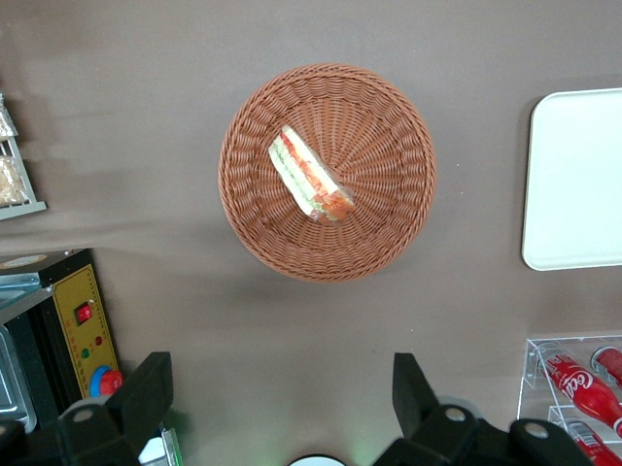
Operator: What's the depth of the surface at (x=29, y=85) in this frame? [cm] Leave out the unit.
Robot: 53.0
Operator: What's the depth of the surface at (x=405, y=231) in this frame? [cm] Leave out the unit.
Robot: 53.3
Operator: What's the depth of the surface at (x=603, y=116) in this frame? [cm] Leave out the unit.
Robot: 54.0
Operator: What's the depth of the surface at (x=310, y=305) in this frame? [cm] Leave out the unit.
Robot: 61.4
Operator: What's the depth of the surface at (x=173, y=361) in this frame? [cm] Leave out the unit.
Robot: 63.8
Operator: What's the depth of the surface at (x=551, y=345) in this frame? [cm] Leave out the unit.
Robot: 62.7
